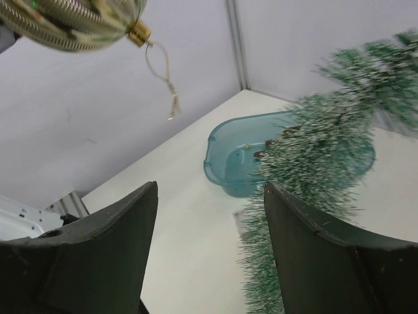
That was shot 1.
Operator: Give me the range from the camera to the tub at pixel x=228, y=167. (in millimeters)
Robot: about 699 millimeters
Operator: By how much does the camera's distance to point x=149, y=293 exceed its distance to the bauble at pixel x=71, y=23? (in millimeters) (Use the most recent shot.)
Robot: about 380 millimeters
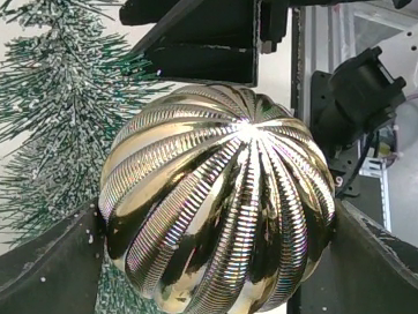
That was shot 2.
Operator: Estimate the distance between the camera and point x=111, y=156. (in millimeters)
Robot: about 142 millimeters
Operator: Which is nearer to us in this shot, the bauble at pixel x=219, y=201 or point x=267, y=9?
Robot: the bauble at pixel x=219, y=201
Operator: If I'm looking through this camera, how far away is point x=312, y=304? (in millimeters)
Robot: about 523 millimeters
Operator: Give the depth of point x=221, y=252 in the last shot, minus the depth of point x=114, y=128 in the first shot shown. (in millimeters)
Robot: -653 millimeters
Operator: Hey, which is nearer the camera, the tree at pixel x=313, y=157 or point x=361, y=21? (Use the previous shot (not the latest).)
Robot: the tree at pixel x=313, y=157
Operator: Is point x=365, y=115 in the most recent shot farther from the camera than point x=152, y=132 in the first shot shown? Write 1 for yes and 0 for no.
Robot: 0
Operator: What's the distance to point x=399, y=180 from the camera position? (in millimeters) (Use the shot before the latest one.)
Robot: about 543 millimeters
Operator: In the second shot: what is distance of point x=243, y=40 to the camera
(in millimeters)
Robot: about 255 millimeters
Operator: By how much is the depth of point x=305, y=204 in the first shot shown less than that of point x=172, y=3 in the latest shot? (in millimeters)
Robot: 225 millimeters
